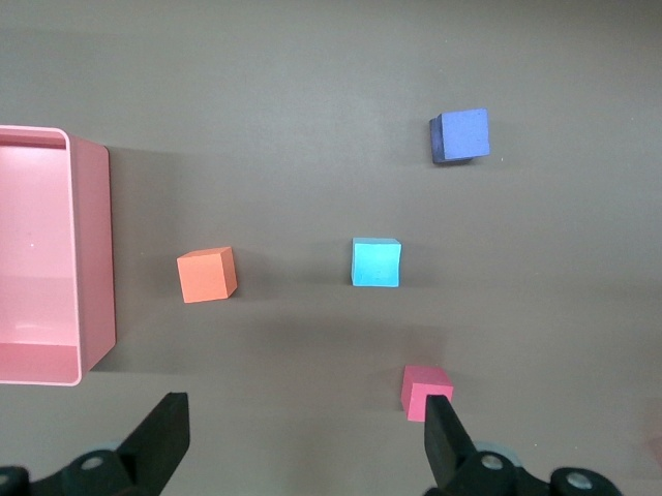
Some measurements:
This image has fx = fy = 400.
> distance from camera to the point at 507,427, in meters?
approx. 0.638 m
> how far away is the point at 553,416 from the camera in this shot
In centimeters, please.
approx. 63.6 cm
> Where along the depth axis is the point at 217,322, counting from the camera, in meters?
approx. 0.605 m
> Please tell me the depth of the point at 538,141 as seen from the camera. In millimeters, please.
approx. 567 mm
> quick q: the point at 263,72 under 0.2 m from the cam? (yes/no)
no
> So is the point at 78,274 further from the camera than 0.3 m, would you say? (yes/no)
yes
